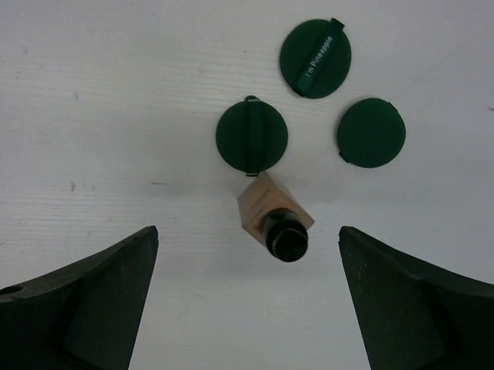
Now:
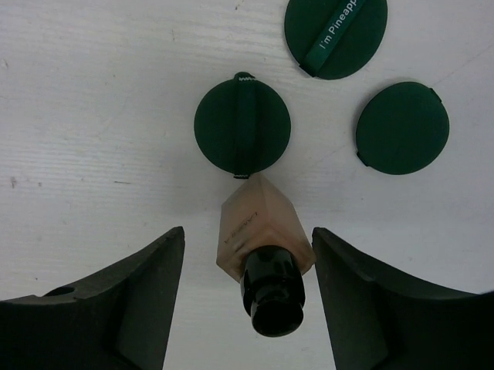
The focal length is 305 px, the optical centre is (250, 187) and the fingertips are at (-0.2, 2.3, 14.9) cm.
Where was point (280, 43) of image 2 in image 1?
[277, 74]
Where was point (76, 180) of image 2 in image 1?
[123, 183]
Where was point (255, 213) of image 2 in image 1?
[268, 190]
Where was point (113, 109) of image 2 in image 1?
[154, 126]
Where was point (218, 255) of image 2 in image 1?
[243, 223]
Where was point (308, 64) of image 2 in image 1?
[298, 88]
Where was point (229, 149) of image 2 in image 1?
[242, 153]
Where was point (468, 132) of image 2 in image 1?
[421, 134]
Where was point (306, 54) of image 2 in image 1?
[296, 81]
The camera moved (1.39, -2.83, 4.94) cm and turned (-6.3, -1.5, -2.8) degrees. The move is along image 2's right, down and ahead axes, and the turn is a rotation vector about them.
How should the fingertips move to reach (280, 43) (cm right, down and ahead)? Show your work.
In image 1: (277, 74)
Lens distortion: small
Without the rotation = (277, 74) rotated by (6.3, 1.5, 2.8) degrees = (293, 35)
Shift in x = 293 - 280 = 13 px
Pixels from centre = 293 - 250 = 43 px
Depth = (focal length × move right - pixels from centre × move ahead) / shift = (305 × 1.39 - 43 × 4.94) / 13 = (423.95 - 212.42) / 13 = 211.53 / 13 = 16.3 cm
Right of the camera = (x - centre x) × depth / focal length = (280 - 250) × 16.3 / 305 = 1.6 cm
Down from the camera = (y - centre y) × depth / focal length = (43 - 187) × 16.3 / 305 = -7.7 cm
From the fingertips = (right, down, depth) - fingertips = (1.6, -7.7, 16.3) - (-0.2, 2.3, 14.9) = (1.8, -10.0, 1.4) cm
Would closing now pinch that exact spot? no
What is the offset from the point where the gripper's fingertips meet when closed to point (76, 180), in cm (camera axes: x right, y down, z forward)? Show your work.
In image 1: (123, 183)
Lens distortion: small
Without the rotation = (123, 183) rotated by (6.3, 1.5, 2.8) degrees = (132, 143)
Shift in x = 132 - 76 = 56 px
Pixels from centre = 132 - 250 = -118 px
Depth = (focal length × move right - pixels from centre × move ahead) / shift = (305 × 1.39 - (-118) × 4.94) / 56 = (423.95 - (-582.92)) / 56 = 1006.87 / 56 = 18.0 cm
Right of the camera = (x - centre x) × depth / focal length = (76 - 250) × 18.0 / 305 = -10.3 cm
Down from the camera = (y - centre y) × depth / focal length = (180 - 187) × 18.0 / 305 = -0.4 cm
From the fingertips = (right, down, depth) - fingertips = (-10.3, -0.4, 18.0) - (-0.2, 2.3, 14.9) = (-10.1, -2.7, 3.1) cm
Would closing now pinch that exact spot? no
